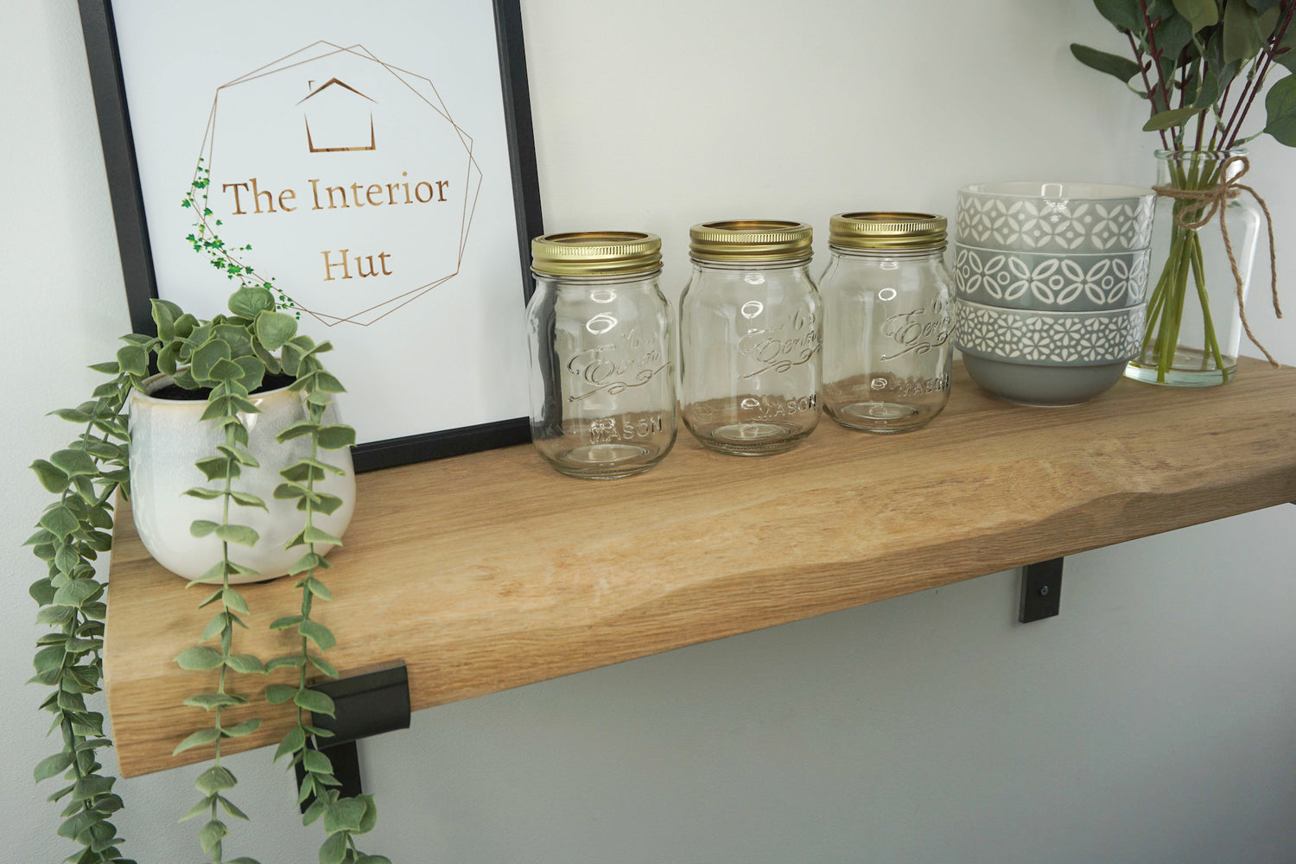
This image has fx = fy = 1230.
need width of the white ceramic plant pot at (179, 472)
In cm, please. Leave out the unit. 10.2
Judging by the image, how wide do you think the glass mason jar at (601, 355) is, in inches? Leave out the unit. 3.1
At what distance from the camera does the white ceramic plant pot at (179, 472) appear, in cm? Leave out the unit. 55.6
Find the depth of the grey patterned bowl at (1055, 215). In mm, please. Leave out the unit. 737
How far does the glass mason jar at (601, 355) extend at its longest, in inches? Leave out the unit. 5.3
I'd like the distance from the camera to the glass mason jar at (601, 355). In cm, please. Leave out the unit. 67.9
